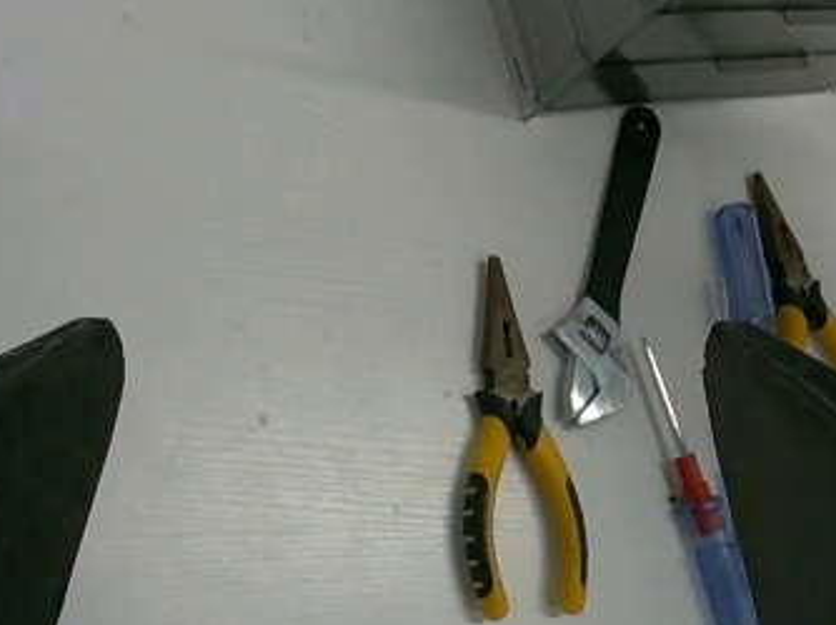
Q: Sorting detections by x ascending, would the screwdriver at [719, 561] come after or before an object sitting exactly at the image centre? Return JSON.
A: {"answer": "after"}
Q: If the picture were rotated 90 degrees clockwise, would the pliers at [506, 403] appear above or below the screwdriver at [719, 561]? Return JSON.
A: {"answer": "above"}
